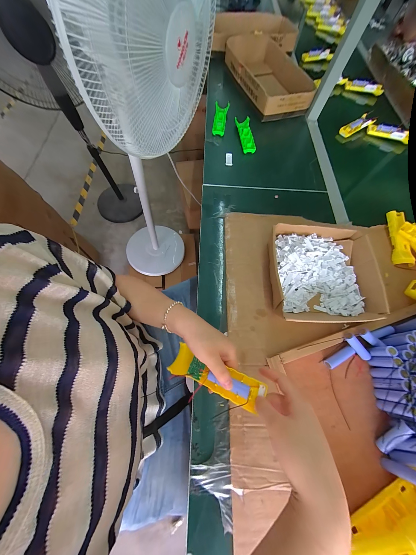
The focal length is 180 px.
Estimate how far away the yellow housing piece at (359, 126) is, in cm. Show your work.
Edge pixels: (342, 137), (376, 118)
Actual size: about 15.4 cm
Size in pixels = sqrt((376 - 342)^2 + (137 - 118)^2) = 39 px
Distance from the camera = focal length * actual size / size in pixels = 180 * 15.4 / 39 = 71.1 cm
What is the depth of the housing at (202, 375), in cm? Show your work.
Edge pixels: (178, 351), (265, 394)
Actual size: about 15.9 cm
Size in pixels = sqrt((265 - 178)^2 + (394 - 351)^2) = 97 px
Distance from the camera = focal length * actual size / size in pixels = 180 * 15.9 / 97 = 29.5 cm
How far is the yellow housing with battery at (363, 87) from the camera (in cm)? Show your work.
Edge pixels: (345, 84), (383, 91)
Actual size: about 18.1 cm
Size in pixels = sqrt((383 - 345)^2 + (91 - 84)^2) = 39 px
Distance from the camera = focal length * actual size / size in pixels = 180 * 18.1 / 39 = 83.5 cm
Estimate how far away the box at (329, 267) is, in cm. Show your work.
Edge pixels: (269, 273), (380, 273)
Actual size: about 26.5 cm
Size in pixels = 380 - 269 = 111 px
Distance from the camera = focal length * actual size / size in pixels = 180 * 26.5 / 111 = 43.0 cm
